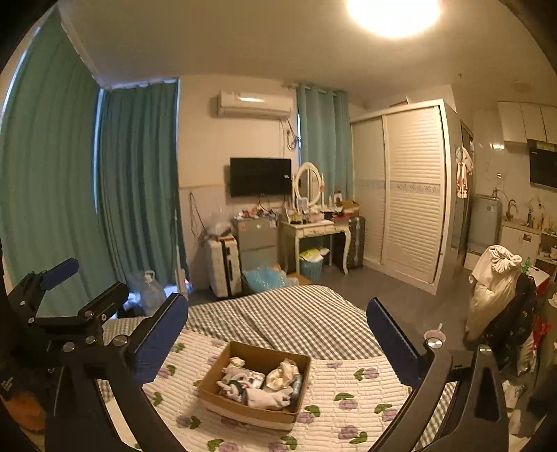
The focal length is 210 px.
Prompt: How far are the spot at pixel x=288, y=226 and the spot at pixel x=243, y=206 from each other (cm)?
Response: About 54.3 cm

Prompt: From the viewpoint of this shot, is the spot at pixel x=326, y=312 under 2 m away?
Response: Yes

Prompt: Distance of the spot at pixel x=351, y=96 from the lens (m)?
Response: About 2.634 m

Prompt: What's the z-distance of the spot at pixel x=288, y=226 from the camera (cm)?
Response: About 232.2 cm

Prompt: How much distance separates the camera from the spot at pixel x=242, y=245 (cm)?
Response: About 204.2 cm

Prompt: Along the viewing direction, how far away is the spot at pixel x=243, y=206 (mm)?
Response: About 2352 mm

